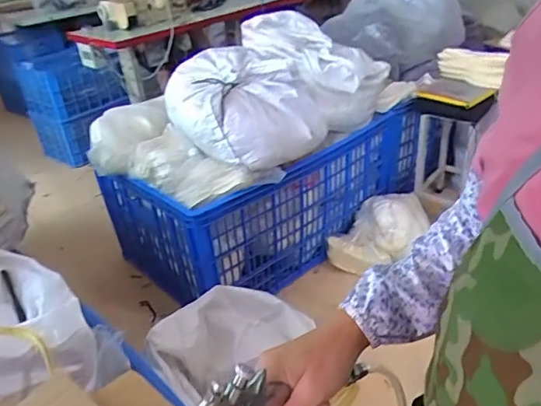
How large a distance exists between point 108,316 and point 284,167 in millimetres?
840

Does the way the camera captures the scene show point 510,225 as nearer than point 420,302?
Yes

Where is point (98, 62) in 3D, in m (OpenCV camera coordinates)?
(-0.845, -0.689, 2.297)

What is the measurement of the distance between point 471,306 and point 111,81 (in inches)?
98.03

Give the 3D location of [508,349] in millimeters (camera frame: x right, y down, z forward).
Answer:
(122, 75, 239)

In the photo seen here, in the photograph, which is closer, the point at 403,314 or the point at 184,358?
the point at 403,314

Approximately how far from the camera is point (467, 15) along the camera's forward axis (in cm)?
230.8

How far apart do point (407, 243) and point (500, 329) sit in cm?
158.8

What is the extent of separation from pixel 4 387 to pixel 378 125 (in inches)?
59.40

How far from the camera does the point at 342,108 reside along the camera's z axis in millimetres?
1700

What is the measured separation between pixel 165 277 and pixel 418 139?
3.949ft

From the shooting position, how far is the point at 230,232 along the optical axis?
149.5 cm

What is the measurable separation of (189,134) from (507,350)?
1.288 m

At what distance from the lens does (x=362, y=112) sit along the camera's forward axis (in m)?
1.766

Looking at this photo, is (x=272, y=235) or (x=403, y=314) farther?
(x=272, y=235)

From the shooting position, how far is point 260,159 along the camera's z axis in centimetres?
143.8

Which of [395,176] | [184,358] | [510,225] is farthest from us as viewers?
[395,176]

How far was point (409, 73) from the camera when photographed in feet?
6.887

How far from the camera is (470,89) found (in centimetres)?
169.6

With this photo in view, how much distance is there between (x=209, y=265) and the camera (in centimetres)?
150.5

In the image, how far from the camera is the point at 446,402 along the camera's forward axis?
0.965 ft

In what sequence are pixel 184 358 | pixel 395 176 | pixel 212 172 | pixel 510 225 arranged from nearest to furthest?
1. pixel 510 225
2. pixel 184 358
3. pixel 212 172
4. pixel 395 176

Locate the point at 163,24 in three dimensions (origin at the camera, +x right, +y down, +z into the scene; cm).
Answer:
(-57.0, -95.1, 249.6)
